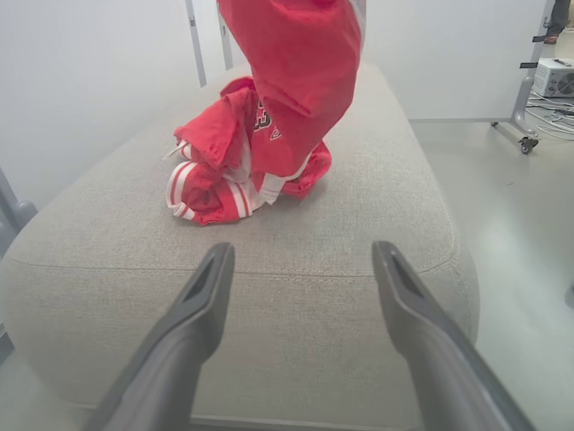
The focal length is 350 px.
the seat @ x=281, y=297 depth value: 13.1 inches
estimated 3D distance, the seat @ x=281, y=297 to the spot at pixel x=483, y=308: 20.2 inches
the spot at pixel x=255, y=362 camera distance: 14.2 inches
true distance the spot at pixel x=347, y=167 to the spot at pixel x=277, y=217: 4.8 inches
